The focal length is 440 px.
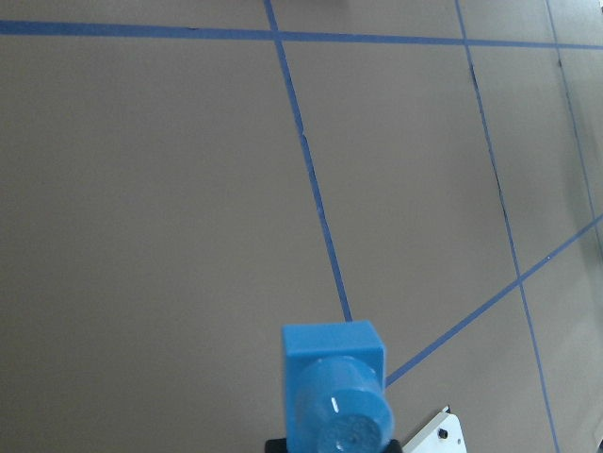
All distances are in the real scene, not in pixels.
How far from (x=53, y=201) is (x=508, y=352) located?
2.157 ft

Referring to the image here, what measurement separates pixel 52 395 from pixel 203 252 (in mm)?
150

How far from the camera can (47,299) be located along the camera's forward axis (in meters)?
0.301

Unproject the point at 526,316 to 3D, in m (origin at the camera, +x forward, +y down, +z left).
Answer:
(0.733, 0.146, -0.375)

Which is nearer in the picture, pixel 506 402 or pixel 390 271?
pixel 390 271

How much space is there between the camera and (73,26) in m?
0.330

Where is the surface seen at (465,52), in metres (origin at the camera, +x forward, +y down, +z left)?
(0.699, -0.282, -0.262)

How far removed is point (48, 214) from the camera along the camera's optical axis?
1.008ft

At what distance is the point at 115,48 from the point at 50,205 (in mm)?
136

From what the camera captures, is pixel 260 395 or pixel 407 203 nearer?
pixel 260 395

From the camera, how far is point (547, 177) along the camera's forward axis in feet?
2.792

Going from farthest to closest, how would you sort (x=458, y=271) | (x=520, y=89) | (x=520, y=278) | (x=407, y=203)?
(x=520, y=89)
(x=520, y=278)
(x=458, y=271)
(x=407, y=203)

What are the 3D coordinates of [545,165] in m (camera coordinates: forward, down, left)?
(0.853, -0.124, -0.476)

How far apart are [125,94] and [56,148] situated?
0.071m

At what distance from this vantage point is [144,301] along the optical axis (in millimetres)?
342

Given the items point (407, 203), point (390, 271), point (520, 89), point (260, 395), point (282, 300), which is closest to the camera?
point (260, 395)

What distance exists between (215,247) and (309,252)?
0.108m

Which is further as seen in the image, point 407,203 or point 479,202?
point 479,202

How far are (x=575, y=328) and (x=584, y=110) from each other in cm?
51.9

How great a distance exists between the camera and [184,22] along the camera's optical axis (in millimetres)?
389

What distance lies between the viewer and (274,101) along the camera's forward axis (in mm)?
444

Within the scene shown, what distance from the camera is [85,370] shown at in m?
0.311

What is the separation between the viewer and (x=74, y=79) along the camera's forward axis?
0.327m
